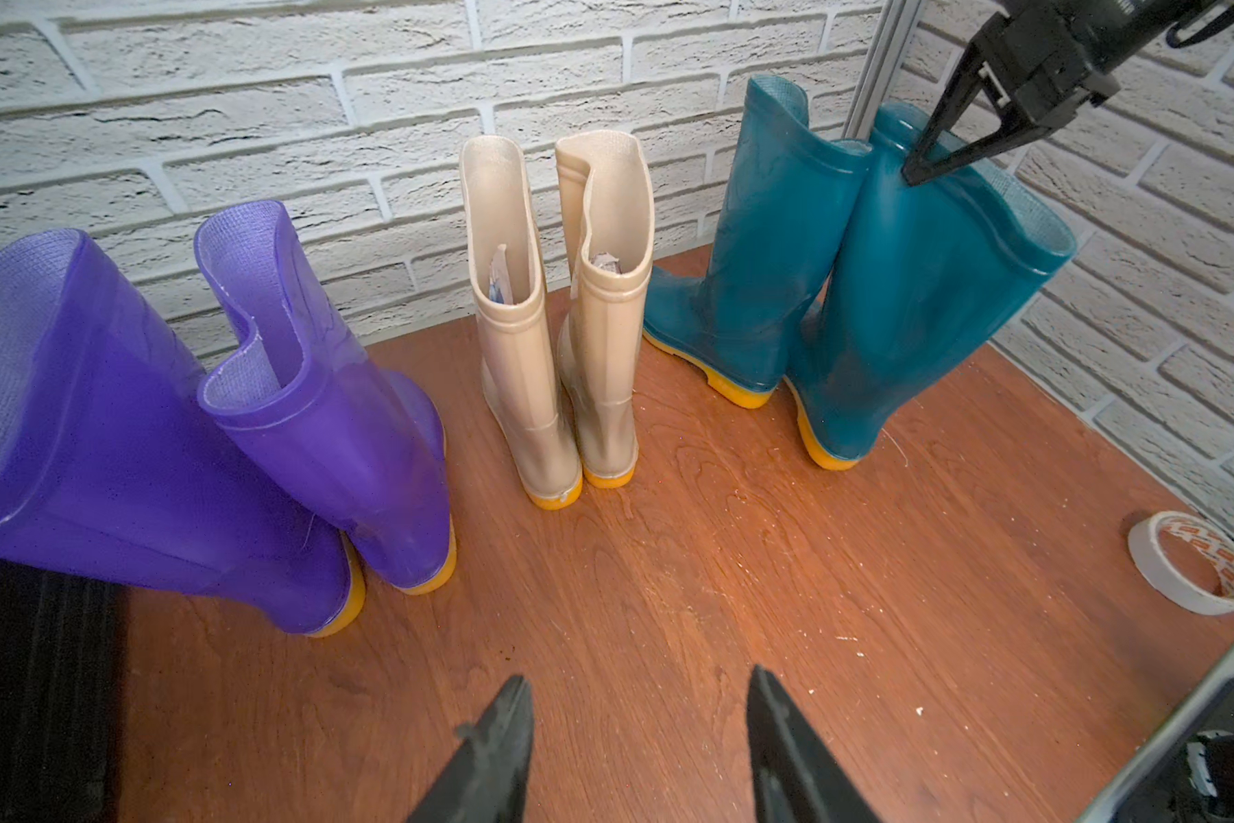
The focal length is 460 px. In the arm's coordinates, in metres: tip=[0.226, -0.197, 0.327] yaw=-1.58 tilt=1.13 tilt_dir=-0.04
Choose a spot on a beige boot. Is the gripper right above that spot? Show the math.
Beige boot: pixel (518, 375)
Going straight down, the gripper lands at: (620, 773)
Error right in the picture ≈ -0.071 m
Error up in the picture ≈ 0.177 m
Picture right, in the arm's axes = (cos(yaw), sin(yaw)) = (cos(-1.58), sin(-1.58)) = (-0.009, -1.000)
Picture up, in the arm's axes = (-sin(yaw), cos(yaw)) = (1.000, -0.009)
Move = error right · picture right + error up · picture up = -0.071 · (-0.009, -1.000) + 0.177 · (1.000, -0.009) = (0.178, 0.069) m
Target = tip + move = (0.226, -0.197) + (0.178, 0.069) = (0.404, -0.128) m
Length of the move = √(0.178² + 0.069²) = 0.191 m
Lined up (within 0.02 m)? 0.191 ≥ 0.02, so no
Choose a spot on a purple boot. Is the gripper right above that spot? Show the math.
Purple boot: pixel (335, 424)
Going straight down, the gripper lands at: (620, 773)
Error right in the picture ≈ -0.145 m
Error up in the picture ≈ 0.119 m
Picture right, in the arm's axes = (cos(yaw), sin(yaw)) = (cos(-1.58), sin(-1.58)) = (-0.009, -1.000)
Picture up, in the arm's axes = (-sin(yaw), cos(yaw)) = (1.000, -0.009)
Move = error right · picture right + error up · picture up = -0.145 · (-0.009, -1.000) + 0.119 · (1.000, -0.009) = (0.120, 0.144) m
Target = tip + move = (0.226, -0.197) + (0.120, 0.144) = (0.346, -0.053) m
Length of the move = √(0.120² + 0.144²) = 0.187 m
Lined up (within 0.02 m)? 0.187 ≥ 0.02, so no
